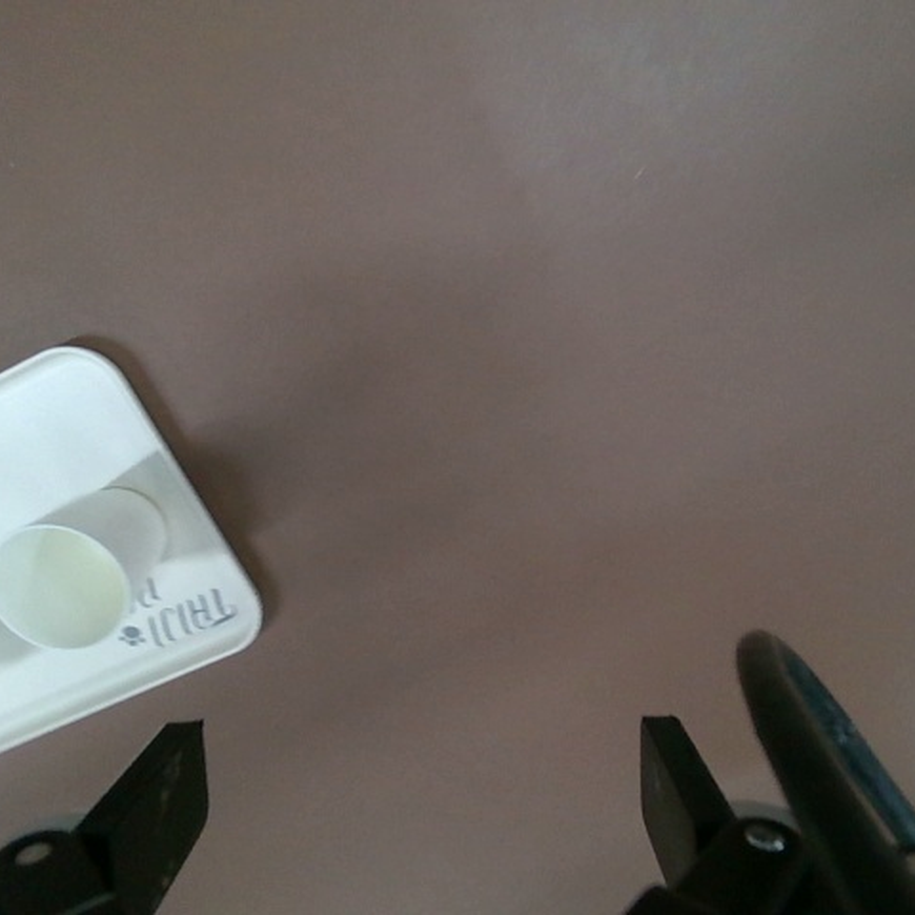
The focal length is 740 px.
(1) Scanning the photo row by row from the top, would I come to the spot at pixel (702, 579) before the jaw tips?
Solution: yes
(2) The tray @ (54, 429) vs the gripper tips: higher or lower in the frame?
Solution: higher
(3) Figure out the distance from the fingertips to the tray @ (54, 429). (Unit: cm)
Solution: 37.8
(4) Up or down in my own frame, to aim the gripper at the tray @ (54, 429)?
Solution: up
